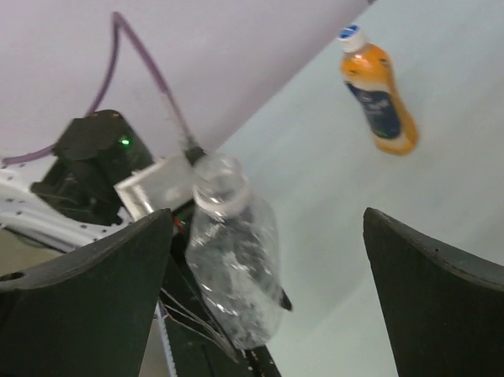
fingertip plane to the orange bottle near (365, 65): 28.2 cm
the orange bottle near (365, 65) left/right of gripper: Right
